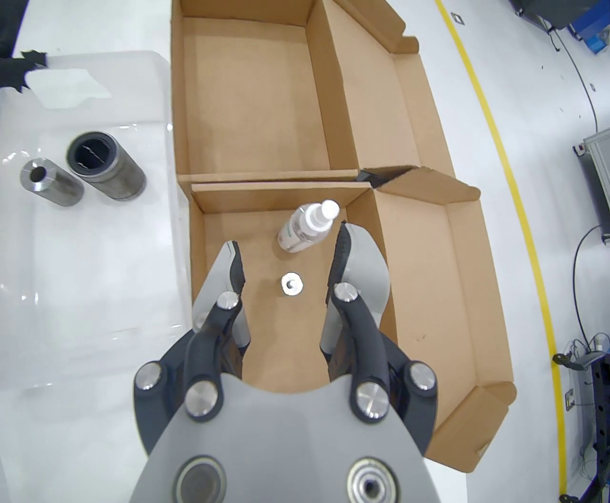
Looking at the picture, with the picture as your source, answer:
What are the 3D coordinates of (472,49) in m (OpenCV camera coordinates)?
(1.333, -1.471, 1.572)

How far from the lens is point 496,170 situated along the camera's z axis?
1378mm

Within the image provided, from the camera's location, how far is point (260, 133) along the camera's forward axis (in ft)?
1.089

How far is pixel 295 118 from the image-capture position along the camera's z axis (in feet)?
1.144

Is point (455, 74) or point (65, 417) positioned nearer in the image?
point (65, 417)

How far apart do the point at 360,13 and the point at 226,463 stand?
22.04 inches

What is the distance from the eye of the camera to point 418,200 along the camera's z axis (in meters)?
0.341

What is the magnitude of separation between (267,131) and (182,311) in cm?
27.4

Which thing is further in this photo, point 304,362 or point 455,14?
point 455,14

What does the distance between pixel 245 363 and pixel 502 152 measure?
1996mm

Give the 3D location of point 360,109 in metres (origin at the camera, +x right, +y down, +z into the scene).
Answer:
(0.087, -0.185, 0.311)

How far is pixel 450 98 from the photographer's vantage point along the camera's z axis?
1366 millimetres

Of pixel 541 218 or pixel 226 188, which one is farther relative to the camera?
pixel 541 218

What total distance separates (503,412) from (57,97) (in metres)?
0.767

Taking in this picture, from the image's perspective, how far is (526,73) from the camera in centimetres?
179.0

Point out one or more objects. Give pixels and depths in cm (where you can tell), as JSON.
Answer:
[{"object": "wide sleeve", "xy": [106, 164], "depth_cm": 21.5}, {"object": "small metal washer", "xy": [293, 284], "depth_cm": 29.8}, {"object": "thinner bushing", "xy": [49, 182], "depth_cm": 21.8}, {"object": "little clear bottle", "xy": [305, 228]}]

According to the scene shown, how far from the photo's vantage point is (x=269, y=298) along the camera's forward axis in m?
0.297

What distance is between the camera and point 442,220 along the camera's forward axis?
1.251 feet
